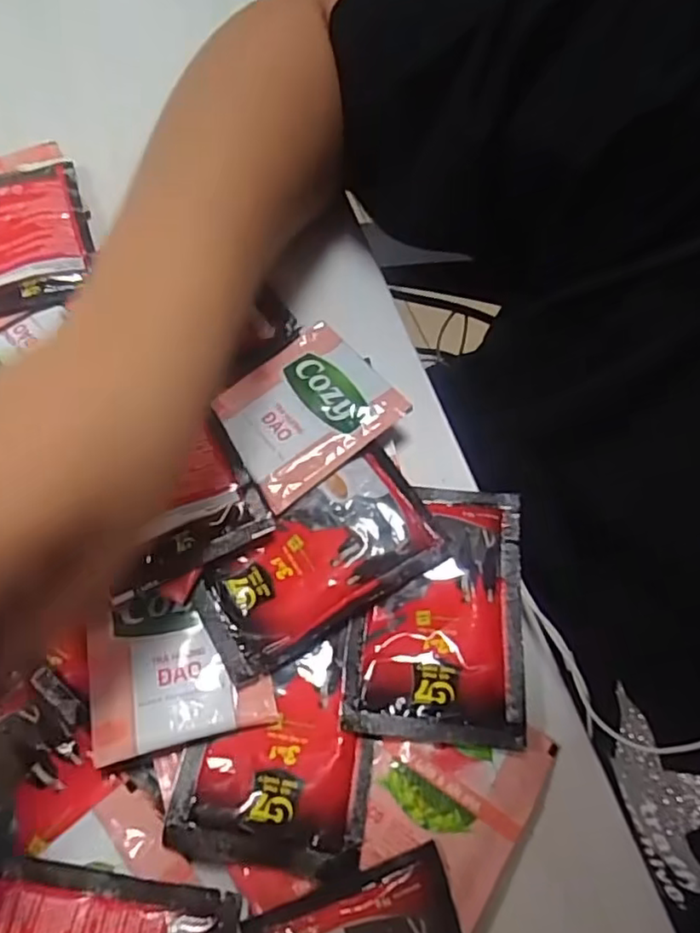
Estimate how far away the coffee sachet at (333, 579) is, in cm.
25.4
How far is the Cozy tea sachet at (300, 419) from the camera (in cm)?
28.2
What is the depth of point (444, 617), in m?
0.248
